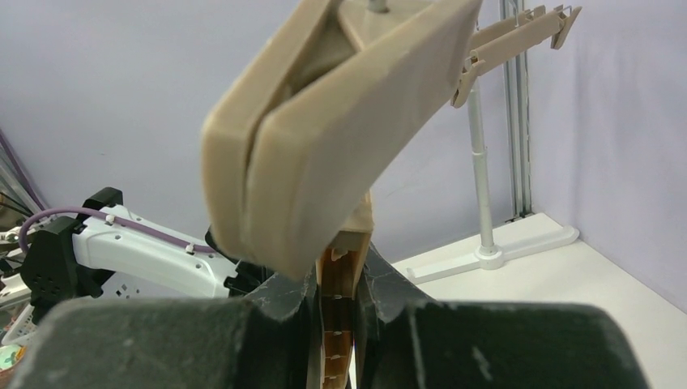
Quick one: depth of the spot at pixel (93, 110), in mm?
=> 666 mm
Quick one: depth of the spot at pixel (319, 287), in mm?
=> 101 mm
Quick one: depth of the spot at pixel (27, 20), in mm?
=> 596 mm
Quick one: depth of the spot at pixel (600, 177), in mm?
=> 624 mm
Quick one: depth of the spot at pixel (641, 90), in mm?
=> 502 mm
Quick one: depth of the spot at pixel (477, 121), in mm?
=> 610 mm
